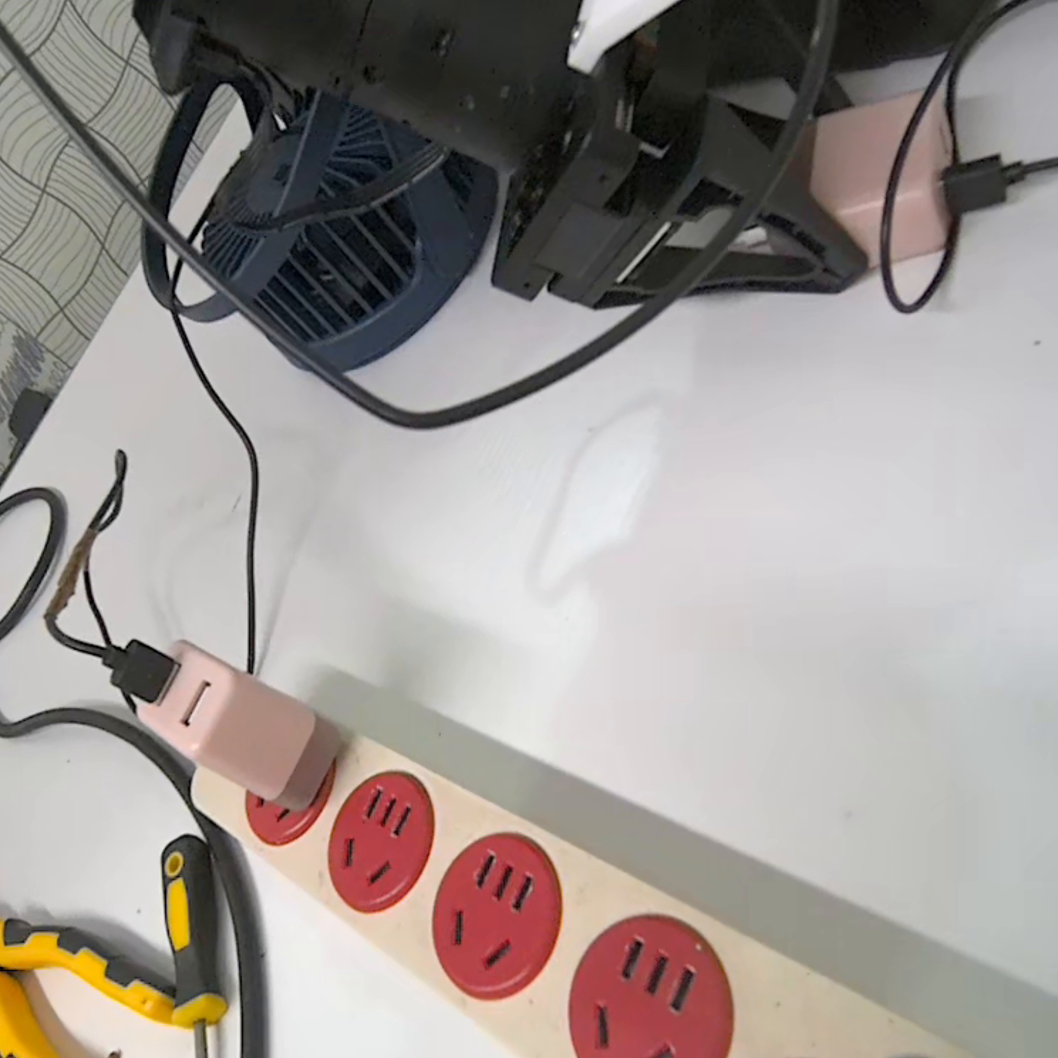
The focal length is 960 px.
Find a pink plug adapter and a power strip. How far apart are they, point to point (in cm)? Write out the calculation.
Pink plug adapter: at (248, 730), depth ≈ 26.8 cm
Power strip: at (703, 1038), depth ≈ 19.4 cm
Gap in the image plane ≈ 11.6 cm
Depth gap = 26.8 − 19.4 = 7.4 cm
Distance = √(gap in the image plane² + depth gap²) = √(11.6² + 7.4²) = 13.8 cm
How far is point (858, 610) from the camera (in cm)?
24.6
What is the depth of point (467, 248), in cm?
41.2
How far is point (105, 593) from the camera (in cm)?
49.2
